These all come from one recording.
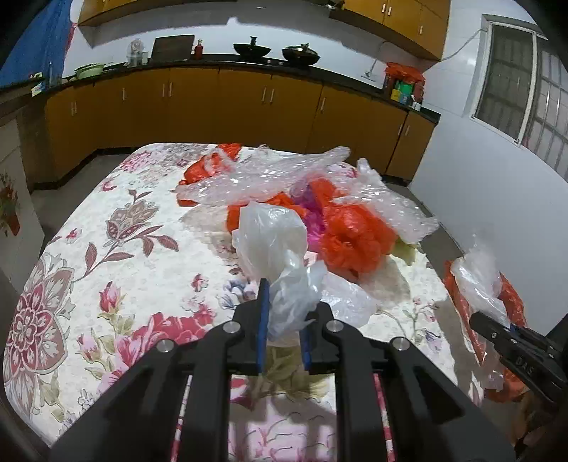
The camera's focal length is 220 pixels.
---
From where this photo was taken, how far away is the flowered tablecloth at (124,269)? It's 177 mm away.
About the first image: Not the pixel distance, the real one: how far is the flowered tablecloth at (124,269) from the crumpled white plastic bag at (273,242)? Around 168 mm, point to point.
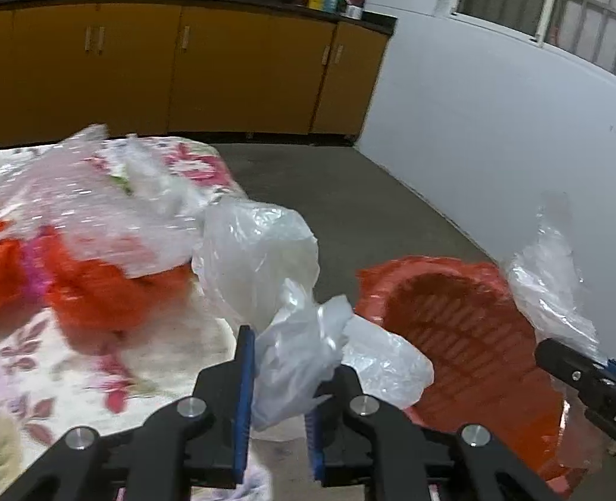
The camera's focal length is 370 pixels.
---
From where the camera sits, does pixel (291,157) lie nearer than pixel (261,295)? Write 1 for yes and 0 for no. 0
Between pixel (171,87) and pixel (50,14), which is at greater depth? Pixel (171,87) is further.
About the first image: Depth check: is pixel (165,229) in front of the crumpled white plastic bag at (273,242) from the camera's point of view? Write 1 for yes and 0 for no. 0
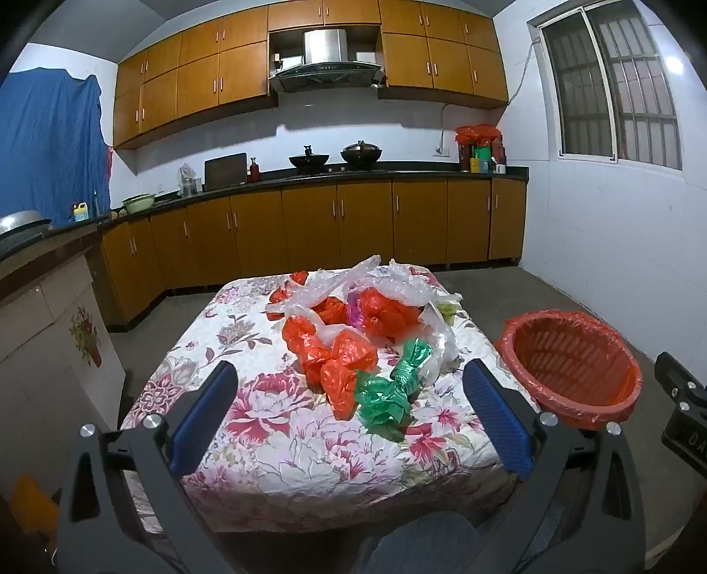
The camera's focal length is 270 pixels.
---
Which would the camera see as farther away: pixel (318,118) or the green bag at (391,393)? Pixel (318,118) is further.
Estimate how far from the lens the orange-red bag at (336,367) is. It's 316 mm away.
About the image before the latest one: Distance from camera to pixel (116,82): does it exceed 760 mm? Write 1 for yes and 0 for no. 1
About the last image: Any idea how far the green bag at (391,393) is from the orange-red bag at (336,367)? Just about 75 mm.
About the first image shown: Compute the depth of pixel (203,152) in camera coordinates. The depth is 408 mm.
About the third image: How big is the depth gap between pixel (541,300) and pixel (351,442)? It's 1244 mm deeper.
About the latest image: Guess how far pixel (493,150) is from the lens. The depth is 1951 mm.
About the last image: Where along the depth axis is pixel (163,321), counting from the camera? It's about 1576 mm away.
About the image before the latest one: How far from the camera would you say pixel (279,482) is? 172 mm, roughly.
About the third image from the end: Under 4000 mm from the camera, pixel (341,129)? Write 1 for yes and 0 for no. 1
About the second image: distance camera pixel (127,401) 186 mm, roughly.
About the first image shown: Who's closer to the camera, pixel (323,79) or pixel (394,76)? Pixel (323,79) is closer.
